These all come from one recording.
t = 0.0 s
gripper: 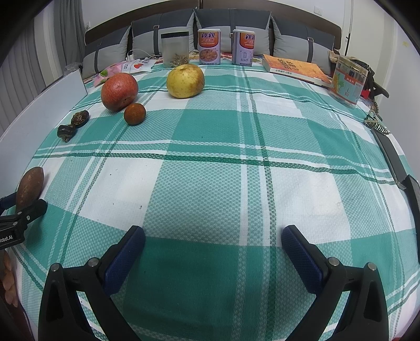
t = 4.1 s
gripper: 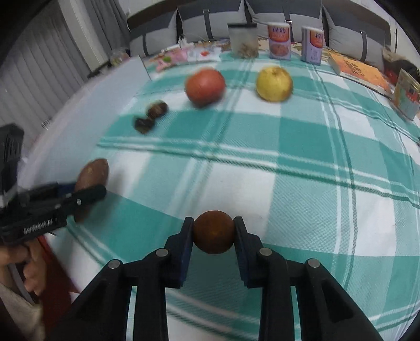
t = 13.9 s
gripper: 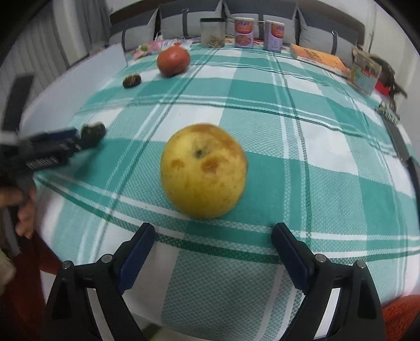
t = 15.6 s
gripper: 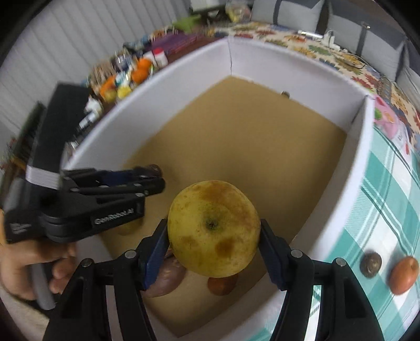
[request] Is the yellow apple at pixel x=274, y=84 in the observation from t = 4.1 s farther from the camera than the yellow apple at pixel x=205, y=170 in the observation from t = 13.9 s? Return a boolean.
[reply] true
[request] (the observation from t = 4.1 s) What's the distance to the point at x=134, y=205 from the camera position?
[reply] approx. 0.182 metres
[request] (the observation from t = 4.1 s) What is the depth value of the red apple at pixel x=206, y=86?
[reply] approx. 0.209 metres
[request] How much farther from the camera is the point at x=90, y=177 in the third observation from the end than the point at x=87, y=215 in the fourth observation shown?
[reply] 0.065 metres
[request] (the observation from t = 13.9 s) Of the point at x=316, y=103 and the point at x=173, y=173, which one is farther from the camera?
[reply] the point at x=316, y=103
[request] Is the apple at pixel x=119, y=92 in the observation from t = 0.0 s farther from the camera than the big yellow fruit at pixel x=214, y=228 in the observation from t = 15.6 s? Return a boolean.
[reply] true
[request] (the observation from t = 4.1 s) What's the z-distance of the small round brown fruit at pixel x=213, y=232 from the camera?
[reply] approx. 0.099 metres
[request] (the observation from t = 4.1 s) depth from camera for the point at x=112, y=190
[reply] approx. 0.205 metres
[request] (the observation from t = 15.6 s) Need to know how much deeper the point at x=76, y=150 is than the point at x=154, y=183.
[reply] approx. 0.264 metres
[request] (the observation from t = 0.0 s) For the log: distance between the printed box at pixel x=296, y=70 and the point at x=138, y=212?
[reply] approx. 0.502 metres
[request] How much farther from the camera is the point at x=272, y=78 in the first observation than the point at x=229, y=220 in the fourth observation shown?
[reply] 0.231 metres
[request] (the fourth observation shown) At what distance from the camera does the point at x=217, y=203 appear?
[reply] approx. 0.092 metres
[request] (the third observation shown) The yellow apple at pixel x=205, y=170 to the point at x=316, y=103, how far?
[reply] approx. 0.245 metres
